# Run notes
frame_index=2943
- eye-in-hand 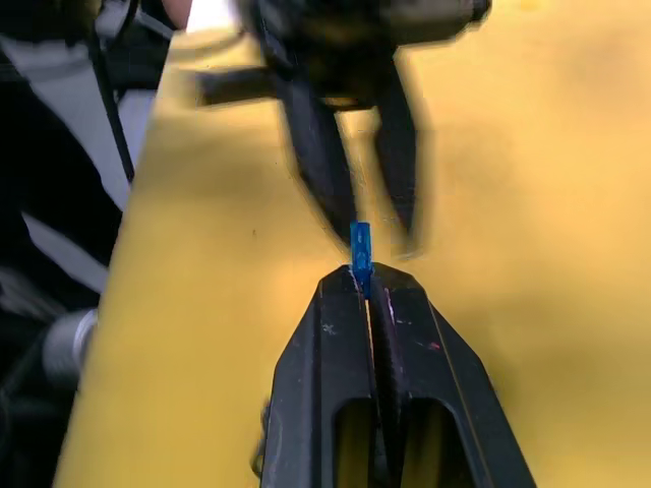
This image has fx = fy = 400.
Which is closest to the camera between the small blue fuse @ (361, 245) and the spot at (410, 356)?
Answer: spot at (410, 356)
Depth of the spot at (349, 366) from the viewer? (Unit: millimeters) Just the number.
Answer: 61
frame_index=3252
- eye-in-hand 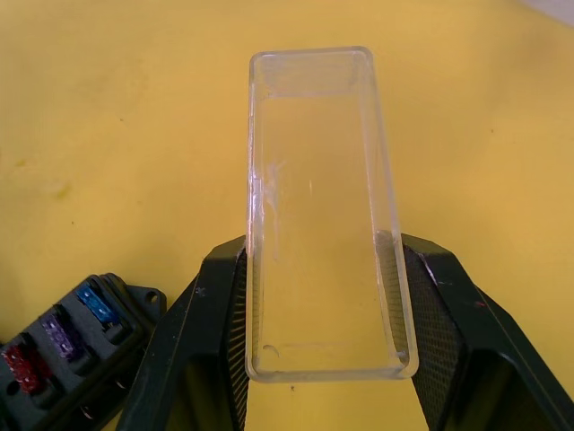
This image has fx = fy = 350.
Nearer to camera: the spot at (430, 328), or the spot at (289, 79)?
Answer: spot at (430, 328)
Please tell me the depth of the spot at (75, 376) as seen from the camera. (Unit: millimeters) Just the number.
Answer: 126
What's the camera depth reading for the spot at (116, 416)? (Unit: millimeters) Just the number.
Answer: 141
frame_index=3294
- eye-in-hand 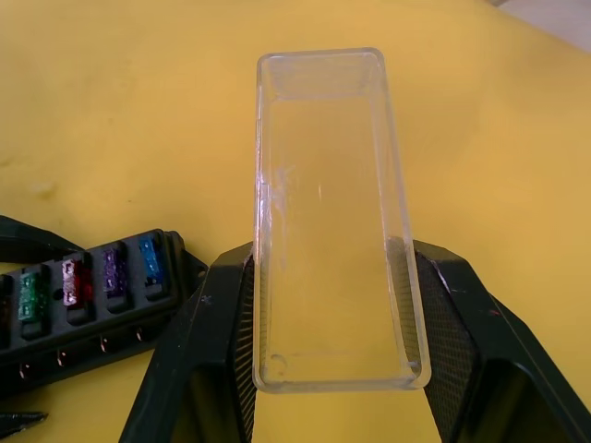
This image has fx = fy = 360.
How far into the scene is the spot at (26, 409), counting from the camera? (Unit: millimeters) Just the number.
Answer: 146
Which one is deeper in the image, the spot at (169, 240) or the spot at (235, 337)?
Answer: spot at (169, 240)
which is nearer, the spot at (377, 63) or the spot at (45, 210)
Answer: spot at (377, 63)
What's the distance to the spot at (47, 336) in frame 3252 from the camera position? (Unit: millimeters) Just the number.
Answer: 133
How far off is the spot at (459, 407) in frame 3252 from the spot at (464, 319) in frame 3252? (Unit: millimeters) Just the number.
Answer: 17
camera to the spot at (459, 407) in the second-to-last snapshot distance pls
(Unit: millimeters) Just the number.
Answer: 62
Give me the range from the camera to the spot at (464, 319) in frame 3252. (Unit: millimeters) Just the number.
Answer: 61
